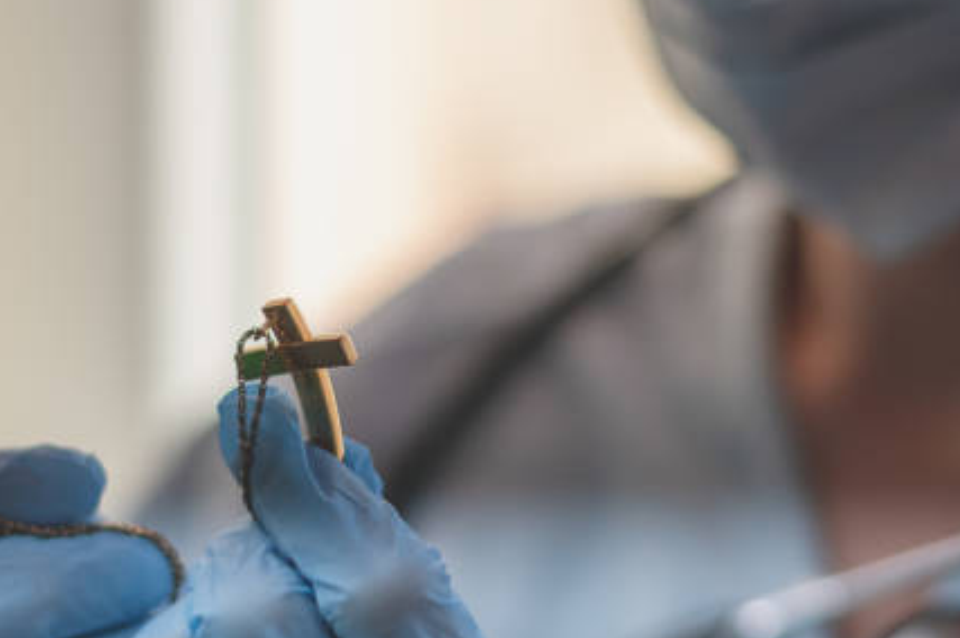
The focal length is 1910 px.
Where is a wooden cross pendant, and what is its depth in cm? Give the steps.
Pixel: (304, 369)
Edge pixels: (270, 302), (342, 452)
Size in pixels = sqrt((342 - 270)**2 + (452 - 302)**2) = 166 px
Real size ~ 3.8 cm
Depth = focal length * real size / size in pixels = 1910 * 3.8 / 166 = 43.7 cm
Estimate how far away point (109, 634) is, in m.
0.467
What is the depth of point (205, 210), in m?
0.637
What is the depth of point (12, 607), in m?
0.455
